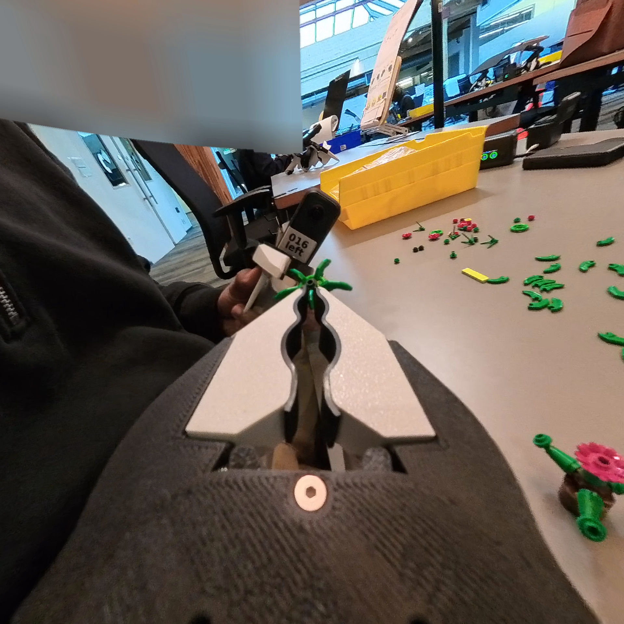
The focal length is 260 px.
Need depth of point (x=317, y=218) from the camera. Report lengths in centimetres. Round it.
30 centimetres
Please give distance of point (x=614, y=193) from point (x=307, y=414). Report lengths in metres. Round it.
0.49 metres
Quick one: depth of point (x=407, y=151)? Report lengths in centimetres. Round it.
59 centimetres
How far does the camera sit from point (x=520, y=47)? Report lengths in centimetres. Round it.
195 centimetres
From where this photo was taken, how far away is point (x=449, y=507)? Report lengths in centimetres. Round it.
5 centimetres
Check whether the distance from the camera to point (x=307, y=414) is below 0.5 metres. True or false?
true
